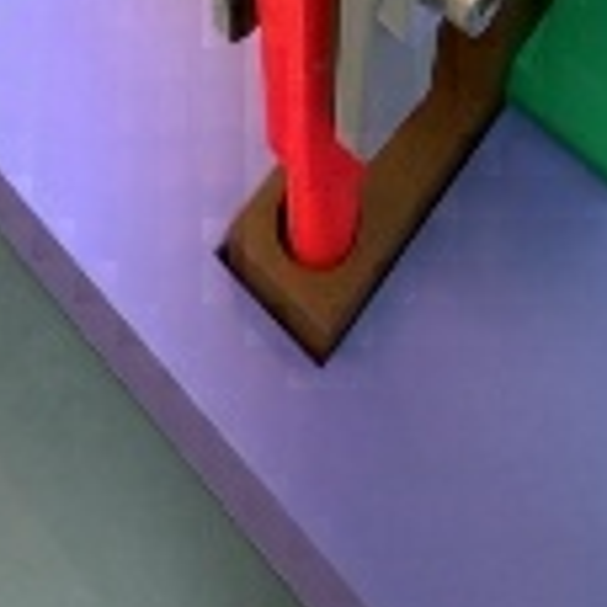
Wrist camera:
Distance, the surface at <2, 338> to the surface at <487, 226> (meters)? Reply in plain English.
Straight-line distance, the surface at <2, 338> to the surface at <487, 226>: 0.145 m.
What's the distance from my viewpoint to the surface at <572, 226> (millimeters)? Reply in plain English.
The camera sees the surface at <572, 226> at a depth of 201 mm.
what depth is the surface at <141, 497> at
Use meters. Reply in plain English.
The camera is separated from the surface at <141, 497> by 0.233 m.
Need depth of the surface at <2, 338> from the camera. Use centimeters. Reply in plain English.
The surface at <2, 338> lies at roughly 24.9 cm from the camera.
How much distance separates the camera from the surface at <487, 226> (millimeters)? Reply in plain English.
The distance from the camera to the surface at <487, 226> is 200 mm.
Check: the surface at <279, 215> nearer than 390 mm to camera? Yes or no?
Yes
